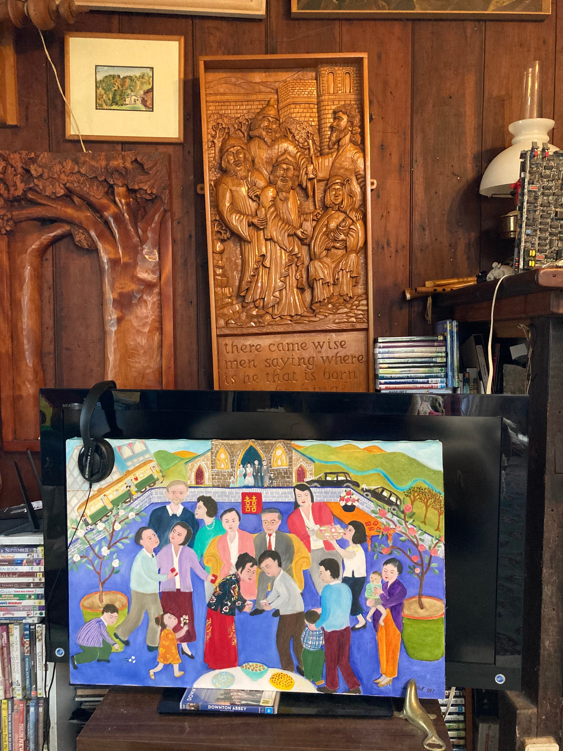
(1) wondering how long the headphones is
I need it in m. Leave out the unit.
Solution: 0.21
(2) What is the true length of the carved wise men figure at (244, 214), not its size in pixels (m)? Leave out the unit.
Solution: 0.45
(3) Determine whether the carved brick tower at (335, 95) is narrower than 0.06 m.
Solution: no
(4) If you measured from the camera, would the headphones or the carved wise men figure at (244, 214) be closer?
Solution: headphones
